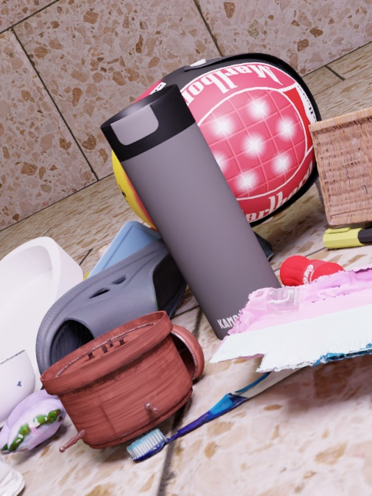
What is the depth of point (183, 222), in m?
0.64
